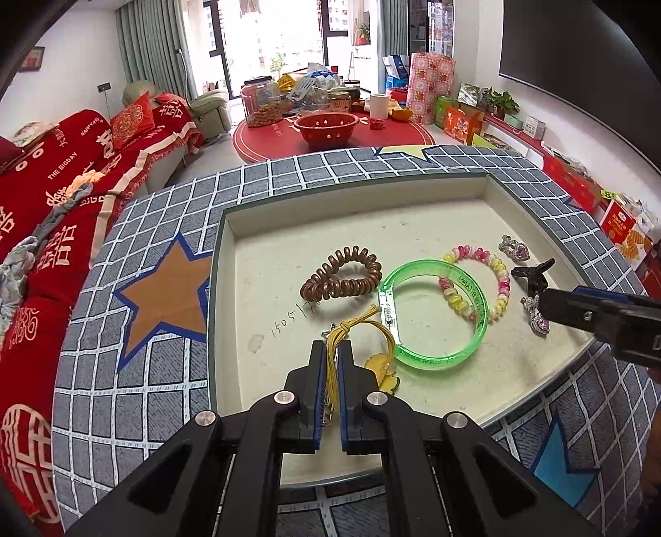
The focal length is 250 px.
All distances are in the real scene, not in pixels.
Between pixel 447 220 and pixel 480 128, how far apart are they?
7.069ft

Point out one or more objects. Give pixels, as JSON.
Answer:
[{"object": "yellow cord charm", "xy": [374, 345]}, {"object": "green bangle", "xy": [434, 311]}]

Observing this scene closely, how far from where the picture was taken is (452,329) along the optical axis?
15.8cm

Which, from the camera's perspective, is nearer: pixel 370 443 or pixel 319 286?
pixel 370 443

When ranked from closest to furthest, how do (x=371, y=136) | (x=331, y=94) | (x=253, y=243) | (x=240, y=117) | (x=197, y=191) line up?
1. (x=253, y=243)
2. (x=197, y=191)
3. (x=371, y=136)
4. (x=331, y=94)
5. (x=240, y=117)

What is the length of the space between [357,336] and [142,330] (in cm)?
17.8

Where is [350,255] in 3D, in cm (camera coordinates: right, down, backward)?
(1.3, -2.0, -18.3)

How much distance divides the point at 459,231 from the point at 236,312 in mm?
208

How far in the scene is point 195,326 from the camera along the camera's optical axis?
0.567ft

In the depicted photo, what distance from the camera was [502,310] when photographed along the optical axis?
0.159 m

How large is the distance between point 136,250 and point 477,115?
234.8 cm

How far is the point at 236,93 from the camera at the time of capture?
10.586ft

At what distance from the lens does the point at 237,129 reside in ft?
2.878

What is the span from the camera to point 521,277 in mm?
181

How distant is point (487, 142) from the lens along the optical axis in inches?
55.35

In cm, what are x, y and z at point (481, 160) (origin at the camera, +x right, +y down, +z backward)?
(24.6, -20.4, -33.6)

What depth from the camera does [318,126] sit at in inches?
26.85

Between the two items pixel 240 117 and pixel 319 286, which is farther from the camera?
pixel 240 117
